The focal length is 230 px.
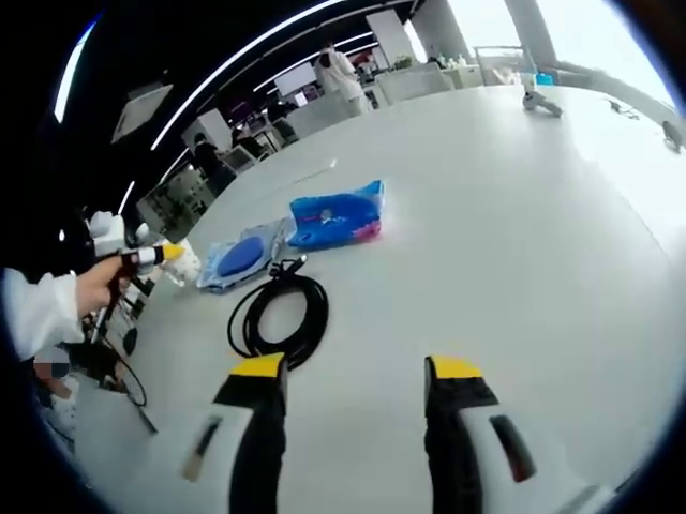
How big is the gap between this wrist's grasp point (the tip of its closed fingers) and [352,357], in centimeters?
4.3

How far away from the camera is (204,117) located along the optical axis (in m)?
4.00

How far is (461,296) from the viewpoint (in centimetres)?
15.9

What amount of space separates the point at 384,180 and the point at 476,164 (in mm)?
144

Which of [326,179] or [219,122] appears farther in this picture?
[219,122]

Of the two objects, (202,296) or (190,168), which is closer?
(202,296)

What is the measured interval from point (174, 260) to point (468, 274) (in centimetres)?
44.6

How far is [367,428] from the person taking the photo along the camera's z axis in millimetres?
120

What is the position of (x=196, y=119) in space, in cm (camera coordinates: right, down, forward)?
(-401.8, -363.3, 388.2)

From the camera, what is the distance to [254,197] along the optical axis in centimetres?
58.7

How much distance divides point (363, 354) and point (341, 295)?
0.07 meters

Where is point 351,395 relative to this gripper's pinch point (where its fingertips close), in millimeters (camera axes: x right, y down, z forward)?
(-12, 43, 14)

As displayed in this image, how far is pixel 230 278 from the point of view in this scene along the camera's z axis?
1.035 feet

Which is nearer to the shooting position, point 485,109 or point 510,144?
point 510,144

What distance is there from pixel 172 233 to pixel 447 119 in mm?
5751

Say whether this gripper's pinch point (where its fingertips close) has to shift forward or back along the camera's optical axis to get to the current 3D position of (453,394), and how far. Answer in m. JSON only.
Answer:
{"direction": "back", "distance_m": 0.059}

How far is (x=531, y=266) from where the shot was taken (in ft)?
0.47

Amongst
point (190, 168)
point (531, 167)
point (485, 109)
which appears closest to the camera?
point (531, 167)

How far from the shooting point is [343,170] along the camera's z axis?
0.42 metres

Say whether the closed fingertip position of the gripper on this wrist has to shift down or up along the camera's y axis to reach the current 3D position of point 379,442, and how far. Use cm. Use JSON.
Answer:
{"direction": "down", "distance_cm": 6.4}

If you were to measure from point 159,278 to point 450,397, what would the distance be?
3.069 feet

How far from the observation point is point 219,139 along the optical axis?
4.41 metres

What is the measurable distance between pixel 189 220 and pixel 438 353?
5744 mm

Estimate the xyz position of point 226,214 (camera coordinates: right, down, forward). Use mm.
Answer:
(-399, -144, 623)

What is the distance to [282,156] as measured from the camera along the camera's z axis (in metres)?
0.86

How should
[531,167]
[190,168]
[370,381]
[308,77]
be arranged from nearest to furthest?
1. [370,381]
2. [531,167]
3. [308,77]
4. [190,168]

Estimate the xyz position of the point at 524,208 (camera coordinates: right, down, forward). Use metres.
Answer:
(0.181, -0.055, 0.181)
